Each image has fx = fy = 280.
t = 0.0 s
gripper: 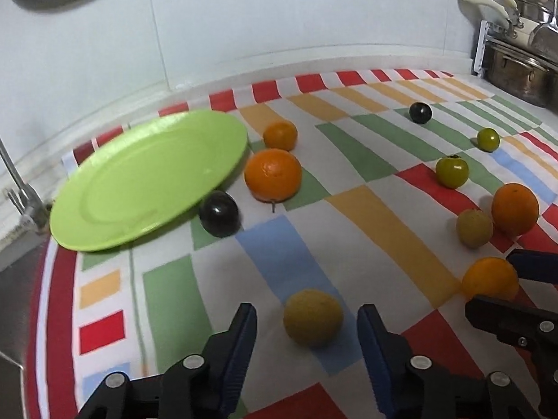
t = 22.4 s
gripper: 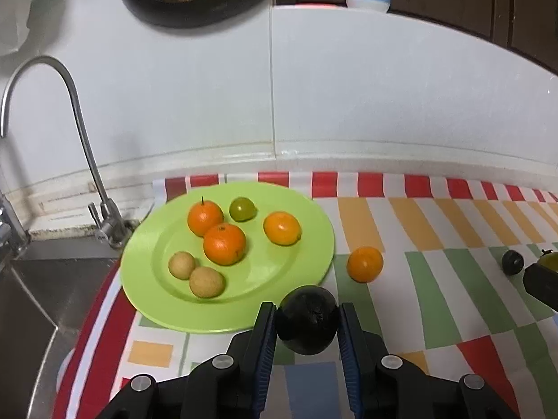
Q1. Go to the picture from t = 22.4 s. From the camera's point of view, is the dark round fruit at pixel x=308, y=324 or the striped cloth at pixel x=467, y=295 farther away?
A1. the striped cloth

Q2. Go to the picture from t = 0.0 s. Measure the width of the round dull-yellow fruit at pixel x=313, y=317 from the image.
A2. 2.7 centimetres

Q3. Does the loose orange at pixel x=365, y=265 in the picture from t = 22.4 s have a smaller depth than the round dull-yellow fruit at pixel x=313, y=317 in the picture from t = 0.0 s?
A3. nope

